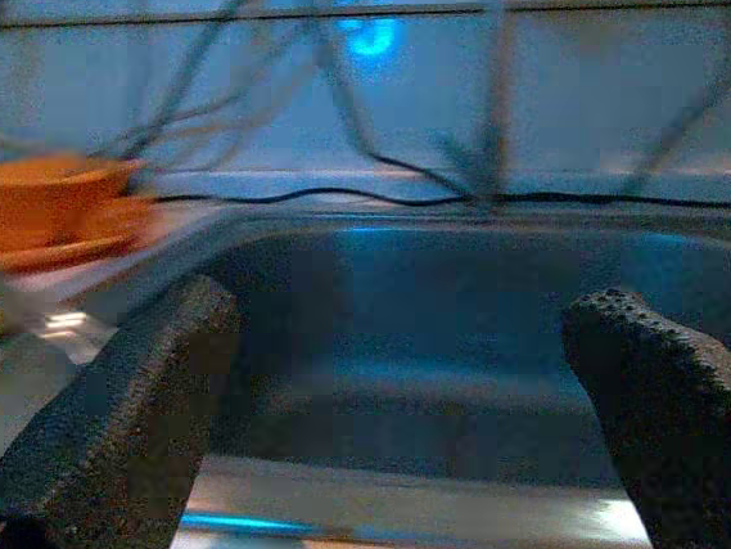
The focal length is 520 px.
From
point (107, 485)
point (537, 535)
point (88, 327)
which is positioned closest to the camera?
point (107, 485)

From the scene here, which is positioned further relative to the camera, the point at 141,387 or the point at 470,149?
the point at 470,149

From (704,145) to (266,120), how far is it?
0.449 meters

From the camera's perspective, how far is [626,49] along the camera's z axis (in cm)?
47.8

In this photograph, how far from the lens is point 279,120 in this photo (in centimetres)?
55.4

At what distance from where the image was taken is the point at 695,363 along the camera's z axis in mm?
69

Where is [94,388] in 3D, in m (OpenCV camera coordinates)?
(-0.035, 0.015, 0.067)

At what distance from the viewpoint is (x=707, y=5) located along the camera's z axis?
1.505 ft

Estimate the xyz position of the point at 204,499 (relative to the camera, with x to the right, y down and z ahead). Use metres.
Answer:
(-0.043, 0.059, 0.136)

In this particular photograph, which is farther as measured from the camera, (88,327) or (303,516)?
(88,327)

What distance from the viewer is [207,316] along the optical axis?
0.285 feet

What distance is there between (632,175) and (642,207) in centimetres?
4.1

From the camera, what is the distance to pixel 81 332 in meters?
0.276

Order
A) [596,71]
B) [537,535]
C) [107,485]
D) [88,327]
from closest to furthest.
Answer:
[107,485] → [537,535] → [88,327] → [596,71]

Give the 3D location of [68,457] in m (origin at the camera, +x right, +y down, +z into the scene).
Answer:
(-0.033, 0.020, 0.057)

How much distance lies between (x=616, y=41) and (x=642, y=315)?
49.4 cm

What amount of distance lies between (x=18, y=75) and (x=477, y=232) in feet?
1.753

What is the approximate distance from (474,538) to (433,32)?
482 mm

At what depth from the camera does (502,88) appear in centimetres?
49.4

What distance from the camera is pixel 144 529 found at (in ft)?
0.216

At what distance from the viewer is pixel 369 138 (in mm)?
538

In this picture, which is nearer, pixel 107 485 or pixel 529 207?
pixel 107 485

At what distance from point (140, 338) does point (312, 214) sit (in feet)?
1.456
